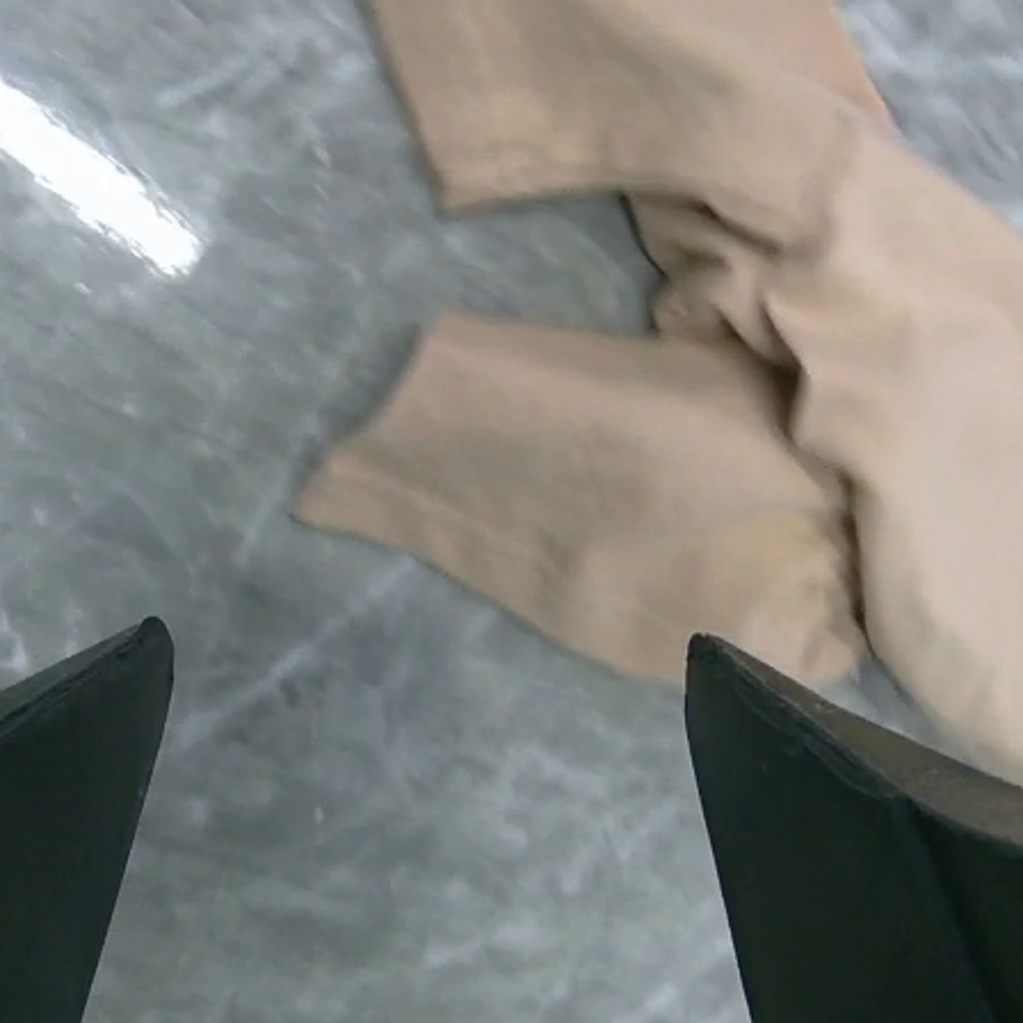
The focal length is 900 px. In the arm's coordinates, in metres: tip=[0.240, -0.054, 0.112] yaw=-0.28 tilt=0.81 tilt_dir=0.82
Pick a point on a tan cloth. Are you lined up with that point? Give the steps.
Tan cloth: at (882, 430)
Going straight down, the gripper lands at: (277, 546)
Error right in the image ≈ 0.151 m
Error up in the image ≈ 0.032 m
Image right, in the arm's axes = (cos(yaw), sin(yaw)) = (cos(-0.28), sin(-0.28)) = (0.961, -0.276)
Image up, in the arm's axes = (-sin(yaw), cos(yaw)) = (0.276, 0.961)
Move = error right · image right + error up · image up = 0.151 · (0.961, -0.276) + 0.032 · (0.276, 0.961) = (0.154, -0.011) m
New position = tip + move = (0.240, -0.054) + (0.154, -0.011) = (0.394, -0.065) m
Distance to move = √(0.154² + (-0.011)²) = 0.154 m
Lined up (within 0.02 m)? 0.154 ≥ 0.02, so no
